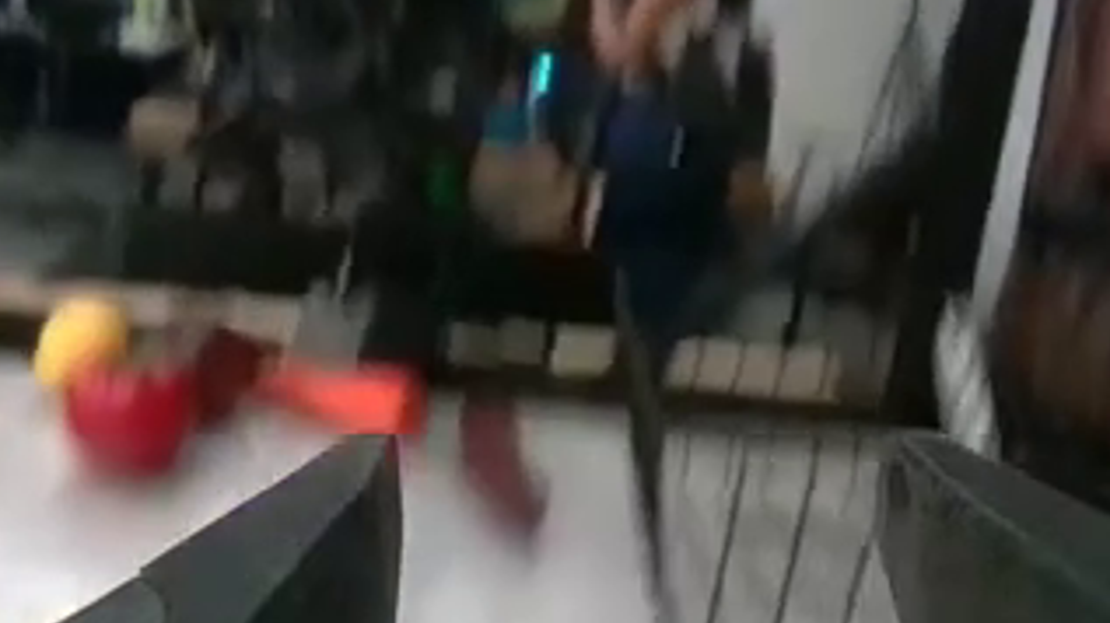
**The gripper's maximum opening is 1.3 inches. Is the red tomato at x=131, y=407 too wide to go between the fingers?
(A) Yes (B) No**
(A)

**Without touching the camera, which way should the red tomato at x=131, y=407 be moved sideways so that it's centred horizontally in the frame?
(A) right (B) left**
(A)

